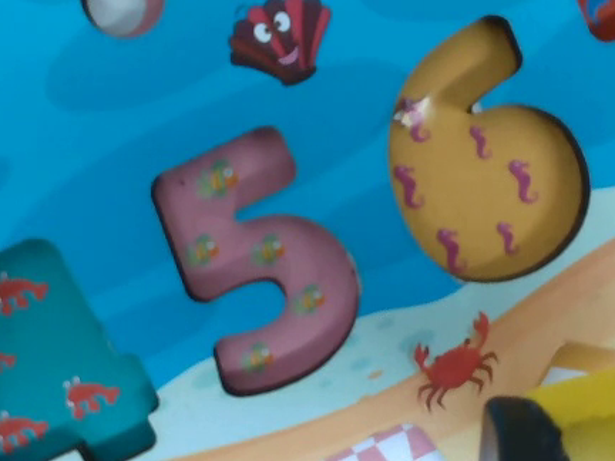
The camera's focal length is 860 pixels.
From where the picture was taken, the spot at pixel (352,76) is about 5.2 inches away.
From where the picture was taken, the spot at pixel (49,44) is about 5.2 inches away.
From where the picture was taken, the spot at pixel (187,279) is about 5.4 inches away.
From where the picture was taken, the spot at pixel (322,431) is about 5.5 inches away.
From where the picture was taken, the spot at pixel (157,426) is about 5.5 inches away.
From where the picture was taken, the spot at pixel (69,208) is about 5.3 inches away.
